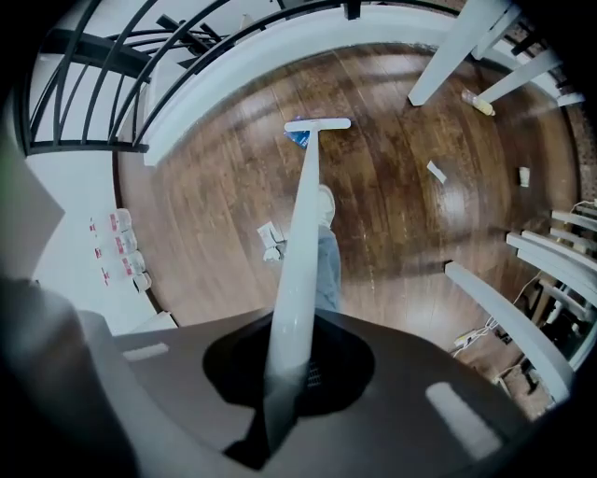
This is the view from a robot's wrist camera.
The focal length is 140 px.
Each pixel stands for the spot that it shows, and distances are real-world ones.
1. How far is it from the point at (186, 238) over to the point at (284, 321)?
Around 1040 mm.
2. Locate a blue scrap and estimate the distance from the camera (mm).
(298, 138), 475 mm
